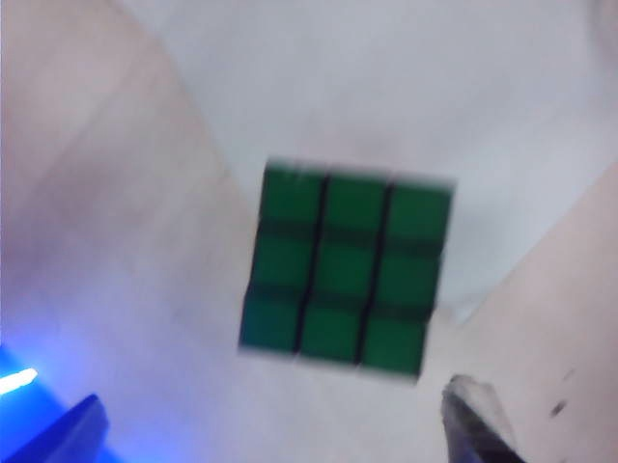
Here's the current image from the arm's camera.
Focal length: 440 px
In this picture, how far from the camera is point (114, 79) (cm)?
20 centimetres
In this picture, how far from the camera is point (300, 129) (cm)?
19 centimetres
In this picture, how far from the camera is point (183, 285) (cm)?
20 centimetres
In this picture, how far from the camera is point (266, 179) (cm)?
14 centimetres
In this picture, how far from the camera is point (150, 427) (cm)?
20 centimetres
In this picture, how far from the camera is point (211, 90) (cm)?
19 centimetres
